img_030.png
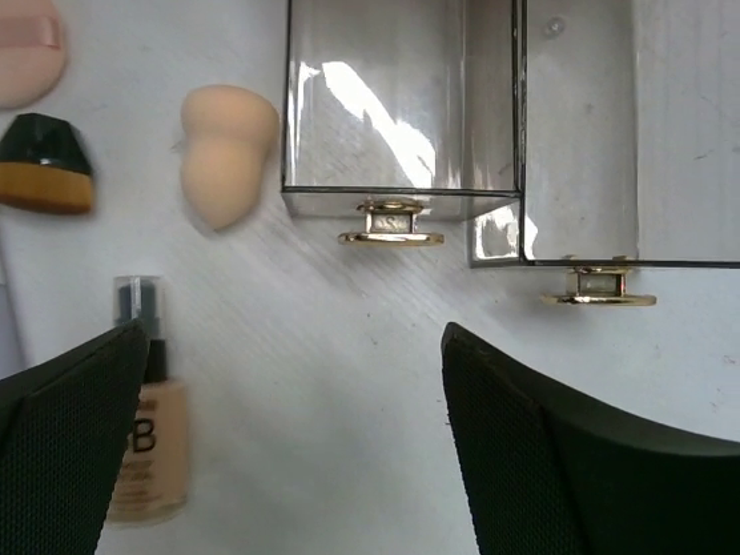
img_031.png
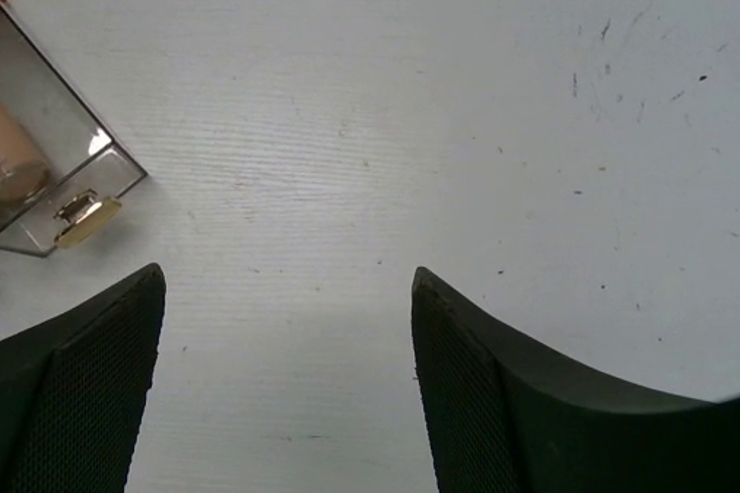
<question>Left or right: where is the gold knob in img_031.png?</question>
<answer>left</answer>
